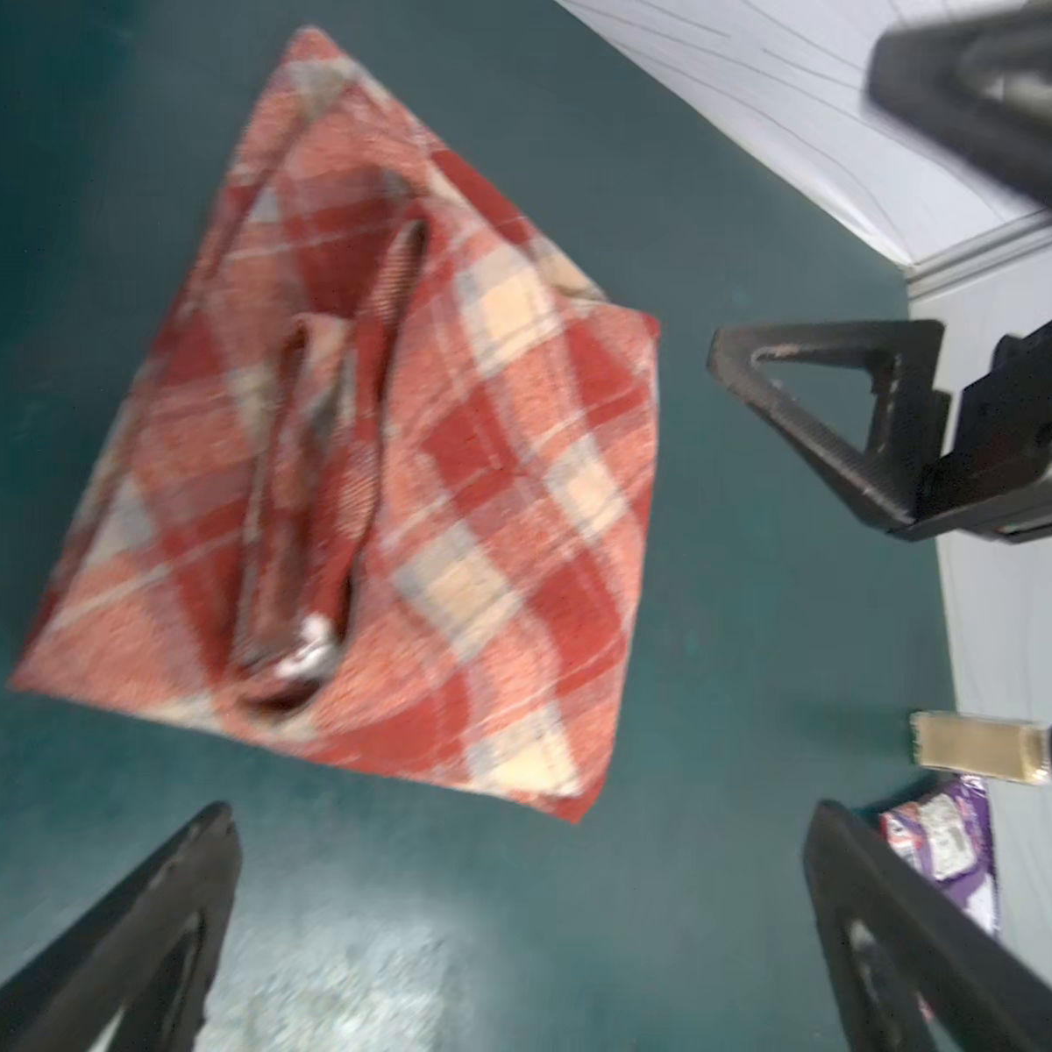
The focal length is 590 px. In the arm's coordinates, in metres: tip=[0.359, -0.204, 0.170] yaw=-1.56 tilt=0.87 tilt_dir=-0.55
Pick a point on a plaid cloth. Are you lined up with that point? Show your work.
Plaid cloth: pixel (344, 579)
Spot straight below the gripper: (316, 756)
Error right in the picture ~ 0.003 m
Error up in the picture ~ 0.055 m
Picture right, in the arm's axes = (cos(yaw), sin(yaw)) = (cos(-1.56), sin(-1.56)) = (0.011, -1.000)
Picture up, in the arm's axes = (-sin(yaw), cos(yaw)) = (1.000, 0.011)
Move = error right * picture right + error up * picture up = 0.003 * (0.011, -1.000) + 0.055 * (1.000, 0.011) = (0.055, -0.002) m
Target = tip + move = (0.359, -0.204) + (0.055, -0.002) = (0.414, -0.206) m
Length of the move = sqrt(0.055**2 + (-0.002)**2) = 0.055 m
Lined up (within 0.02 m)? 0.055 >= 0.02, so no
